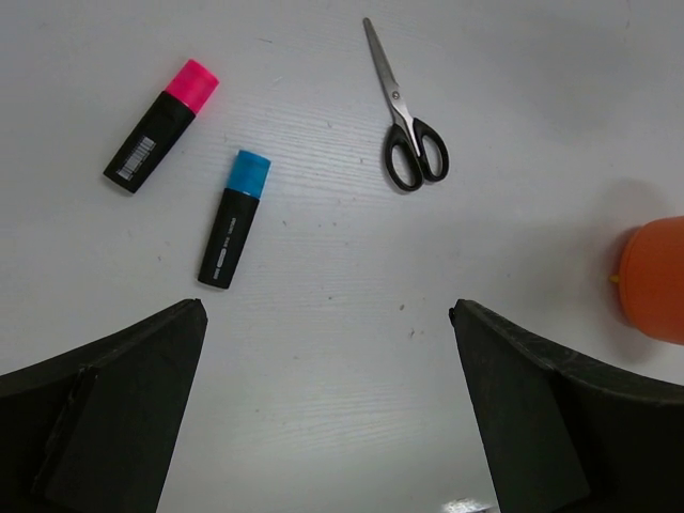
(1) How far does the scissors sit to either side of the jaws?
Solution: 2.5 in right
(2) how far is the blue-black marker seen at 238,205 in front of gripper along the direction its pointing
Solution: 5.8 in
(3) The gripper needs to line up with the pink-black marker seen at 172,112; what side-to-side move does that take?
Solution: 4.5 in left
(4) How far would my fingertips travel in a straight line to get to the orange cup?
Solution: 17.3 in
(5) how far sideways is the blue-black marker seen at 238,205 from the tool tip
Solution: 2.9 in left
